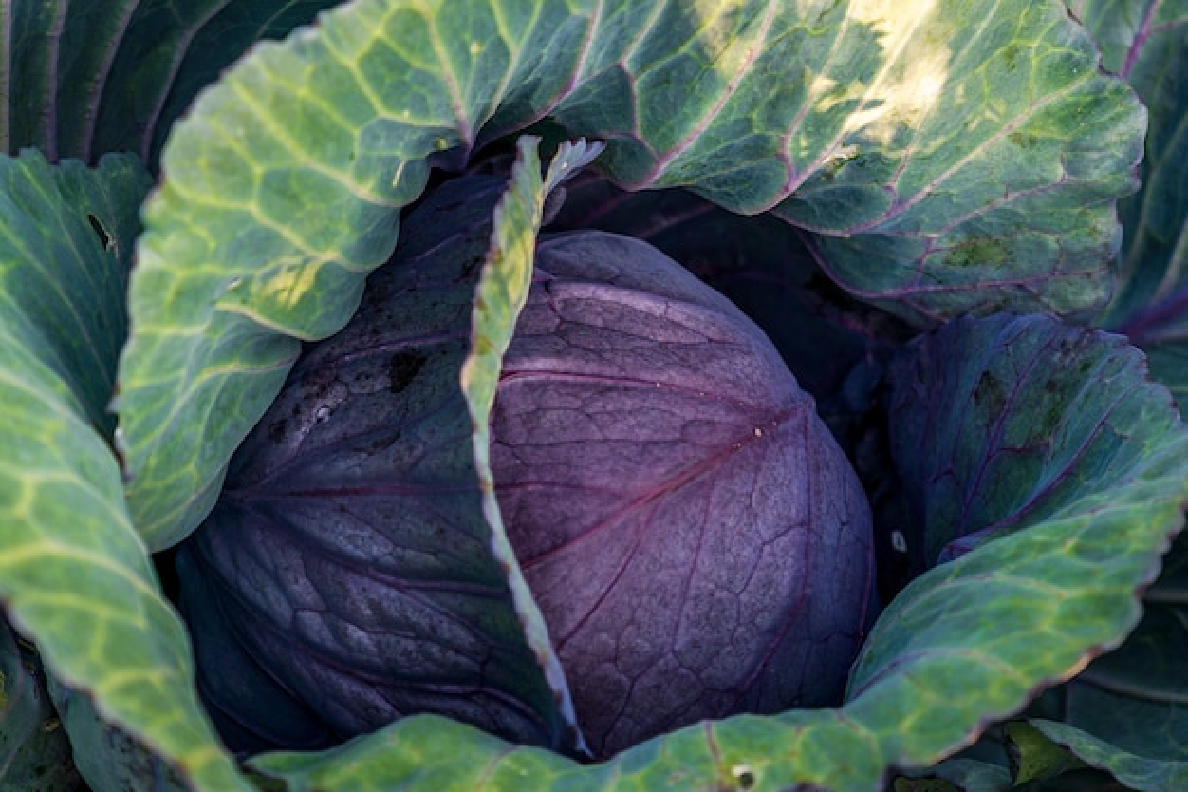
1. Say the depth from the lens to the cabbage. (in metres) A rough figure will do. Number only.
0.46
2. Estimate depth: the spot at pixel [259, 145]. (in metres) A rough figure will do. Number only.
0.41
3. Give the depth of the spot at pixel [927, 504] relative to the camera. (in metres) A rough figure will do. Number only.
0.56
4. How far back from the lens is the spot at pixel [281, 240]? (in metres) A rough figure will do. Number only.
0.43
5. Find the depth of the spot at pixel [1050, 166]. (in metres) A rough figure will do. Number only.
0.52
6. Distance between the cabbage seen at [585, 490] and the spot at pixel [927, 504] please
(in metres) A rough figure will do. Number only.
0.14
